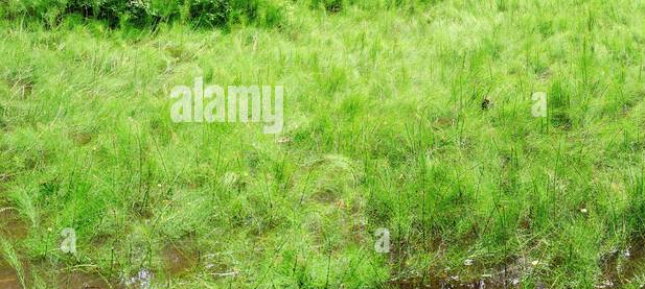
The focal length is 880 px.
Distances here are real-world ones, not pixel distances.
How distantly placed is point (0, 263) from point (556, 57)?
20.0 ft

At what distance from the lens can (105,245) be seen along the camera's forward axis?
559cm

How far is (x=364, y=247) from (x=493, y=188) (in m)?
1.18

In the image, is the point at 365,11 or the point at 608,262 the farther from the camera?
the point at 365,11

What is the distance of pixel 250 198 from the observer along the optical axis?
6215 mm

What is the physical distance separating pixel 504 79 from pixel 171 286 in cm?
446

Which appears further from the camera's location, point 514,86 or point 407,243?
point 514,86

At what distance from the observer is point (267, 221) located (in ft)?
19.6

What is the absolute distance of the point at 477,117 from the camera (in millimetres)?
7607

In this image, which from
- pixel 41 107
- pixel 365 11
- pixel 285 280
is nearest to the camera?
pixel 285 280

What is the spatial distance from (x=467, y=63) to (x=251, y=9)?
327cm

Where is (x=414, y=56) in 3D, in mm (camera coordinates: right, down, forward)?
(942, -912, 9310)

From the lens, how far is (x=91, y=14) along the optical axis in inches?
433

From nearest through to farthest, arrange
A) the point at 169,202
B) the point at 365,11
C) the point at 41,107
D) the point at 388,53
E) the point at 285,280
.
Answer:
1. the point at 285,280
2. the point at 169,202
3. the point at 41,107
4. the point at 388,53
5. the point at 365,11

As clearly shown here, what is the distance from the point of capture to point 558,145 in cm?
698

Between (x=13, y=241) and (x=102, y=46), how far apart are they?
4.46 metres

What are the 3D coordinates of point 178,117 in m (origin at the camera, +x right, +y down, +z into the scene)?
(-1.26, -0.24, 7.58)

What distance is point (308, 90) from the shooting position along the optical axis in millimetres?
8315

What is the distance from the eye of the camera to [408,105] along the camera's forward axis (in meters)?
7.85

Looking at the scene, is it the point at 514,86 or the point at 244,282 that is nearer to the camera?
the point at 244,282

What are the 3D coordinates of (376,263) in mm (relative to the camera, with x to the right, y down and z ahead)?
(327, 732, 5455)

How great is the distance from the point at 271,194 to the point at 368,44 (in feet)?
13.1

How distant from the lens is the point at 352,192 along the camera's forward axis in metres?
6.39
